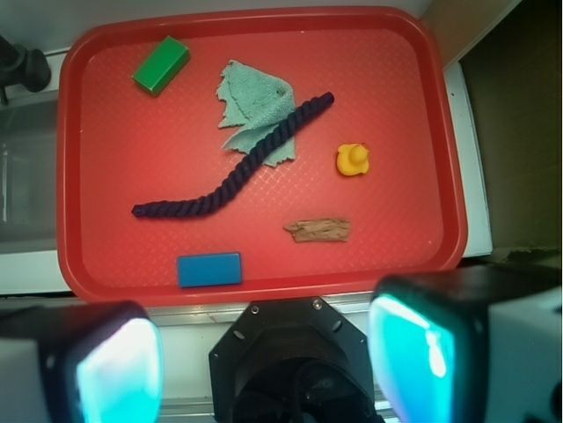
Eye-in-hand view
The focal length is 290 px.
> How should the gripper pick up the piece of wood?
Grip it gently across its narrow width near the middle, since the rough wood could splinter.
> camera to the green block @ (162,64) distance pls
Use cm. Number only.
28.4
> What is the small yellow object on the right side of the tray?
A rubber duck toy
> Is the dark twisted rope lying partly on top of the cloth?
Yes, the rope lies across part of the cloth.
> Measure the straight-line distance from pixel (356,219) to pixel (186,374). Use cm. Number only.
22.2
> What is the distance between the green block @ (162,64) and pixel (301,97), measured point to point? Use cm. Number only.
14.4
